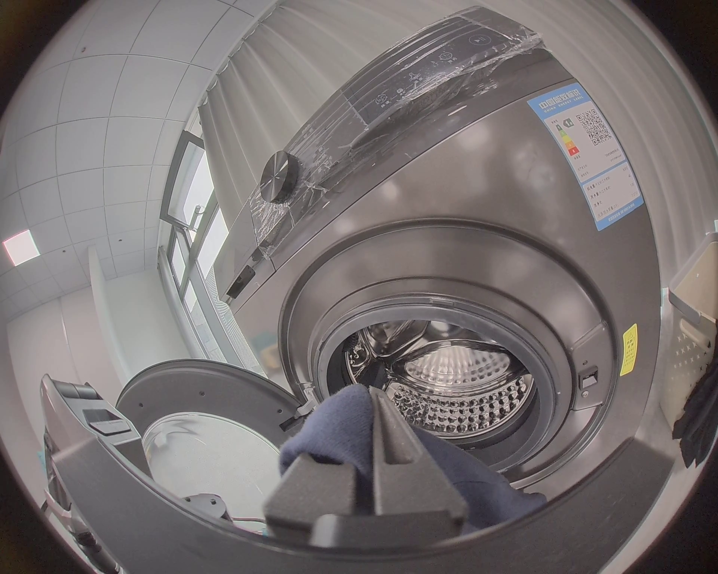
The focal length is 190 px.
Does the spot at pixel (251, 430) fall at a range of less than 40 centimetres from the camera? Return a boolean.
True
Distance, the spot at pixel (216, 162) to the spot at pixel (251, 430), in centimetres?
Close to 172.9 centimetres.
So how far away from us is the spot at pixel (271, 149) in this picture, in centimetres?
It's 83.4 centimetres away.
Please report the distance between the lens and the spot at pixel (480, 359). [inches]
The spot at pixel (480, 359) sits about 17.8 inches away.
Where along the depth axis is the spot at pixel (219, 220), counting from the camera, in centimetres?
Around 169.4 centimetres.
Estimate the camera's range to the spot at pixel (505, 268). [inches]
5.3 inches from the camera.
